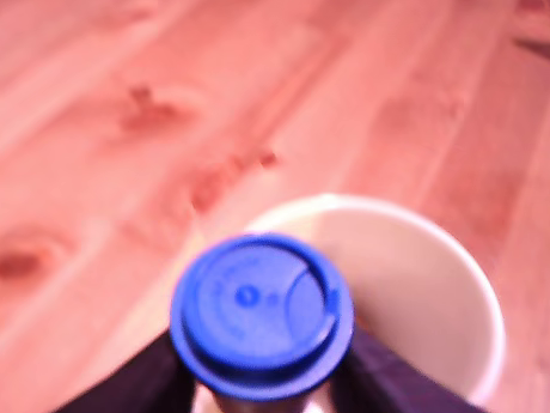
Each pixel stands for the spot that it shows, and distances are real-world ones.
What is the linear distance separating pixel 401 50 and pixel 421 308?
258mm

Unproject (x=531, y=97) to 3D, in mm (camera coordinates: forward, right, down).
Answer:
(367, 167, -71)

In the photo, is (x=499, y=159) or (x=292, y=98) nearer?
(x=499, y=159)

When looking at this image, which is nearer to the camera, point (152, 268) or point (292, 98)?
point (152, 268)

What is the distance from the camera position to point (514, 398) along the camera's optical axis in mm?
229

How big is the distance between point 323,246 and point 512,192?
159 mm

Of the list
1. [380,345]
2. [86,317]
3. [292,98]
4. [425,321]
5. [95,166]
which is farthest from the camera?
[292,98]

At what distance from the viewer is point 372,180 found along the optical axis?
312mm

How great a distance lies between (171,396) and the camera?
0.322 ft

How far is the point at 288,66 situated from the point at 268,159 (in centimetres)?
9.9

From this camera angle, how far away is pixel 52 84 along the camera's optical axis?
0.368m

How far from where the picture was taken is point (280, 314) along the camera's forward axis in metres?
0.101

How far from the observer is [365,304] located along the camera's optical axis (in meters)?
0.219

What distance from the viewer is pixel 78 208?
0.957 ft

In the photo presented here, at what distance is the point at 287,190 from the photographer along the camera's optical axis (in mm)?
305

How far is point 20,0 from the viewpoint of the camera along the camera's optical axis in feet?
1.464

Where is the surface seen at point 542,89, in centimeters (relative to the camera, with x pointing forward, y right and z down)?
(37.4, 17.7, -7.8)

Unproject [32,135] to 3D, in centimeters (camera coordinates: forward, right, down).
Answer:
(33.1, -15.2, -4.4)

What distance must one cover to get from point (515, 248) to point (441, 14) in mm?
233

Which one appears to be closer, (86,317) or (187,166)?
(86,317)

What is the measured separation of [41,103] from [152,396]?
31.5cm

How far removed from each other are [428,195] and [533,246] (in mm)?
57

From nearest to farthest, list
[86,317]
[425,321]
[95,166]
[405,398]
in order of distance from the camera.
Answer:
[405,398] → [425,321] → [86,317] → [95,166]
